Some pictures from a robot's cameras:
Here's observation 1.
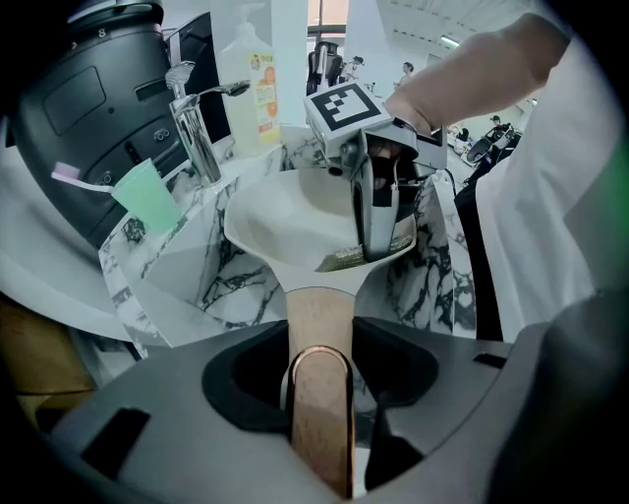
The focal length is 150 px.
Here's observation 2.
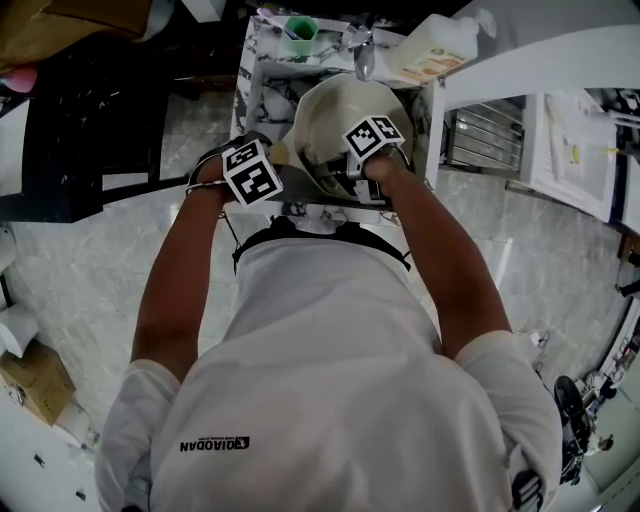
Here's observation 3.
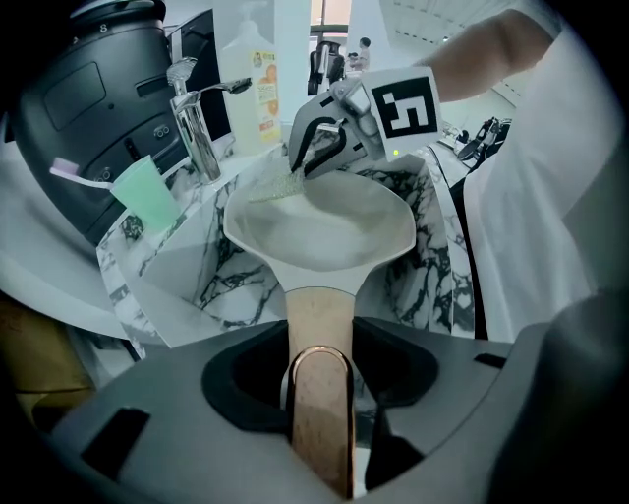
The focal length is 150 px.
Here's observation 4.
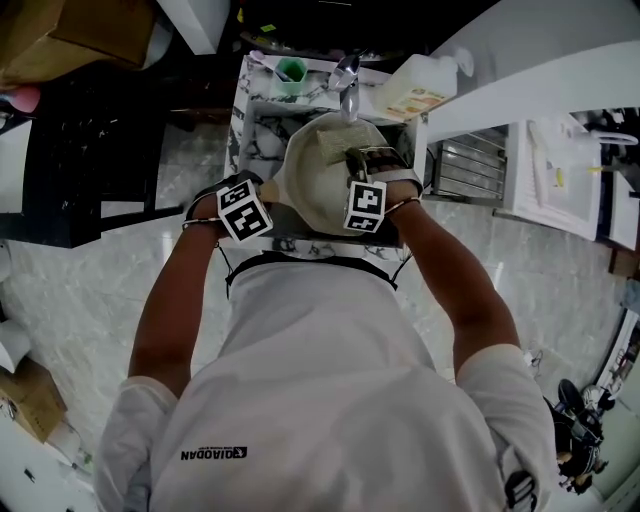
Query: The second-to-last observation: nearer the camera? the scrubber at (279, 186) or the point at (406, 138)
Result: The point at (406, 138).
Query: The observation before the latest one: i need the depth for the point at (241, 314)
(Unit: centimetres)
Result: 23.4 cm.
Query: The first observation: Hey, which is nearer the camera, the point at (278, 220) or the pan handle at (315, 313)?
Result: The pan handle at (315, 313).
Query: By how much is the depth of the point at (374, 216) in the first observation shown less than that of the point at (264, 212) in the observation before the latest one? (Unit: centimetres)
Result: 16.6 cm.
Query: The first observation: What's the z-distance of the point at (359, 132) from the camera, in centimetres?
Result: 11.1 cm.
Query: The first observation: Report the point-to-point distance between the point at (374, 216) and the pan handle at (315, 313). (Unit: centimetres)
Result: 10.2 cm.
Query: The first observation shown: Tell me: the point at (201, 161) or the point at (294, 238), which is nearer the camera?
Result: The point at (201, 161).
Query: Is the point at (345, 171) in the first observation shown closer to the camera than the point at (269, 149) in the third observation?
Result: Yes.
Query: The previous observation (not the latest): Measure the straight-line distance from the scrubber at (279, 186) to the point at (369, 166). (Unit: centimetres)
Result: 22.8 cm.
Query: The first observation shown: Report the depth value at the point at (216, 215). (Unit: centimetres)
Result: 22.5 cm.
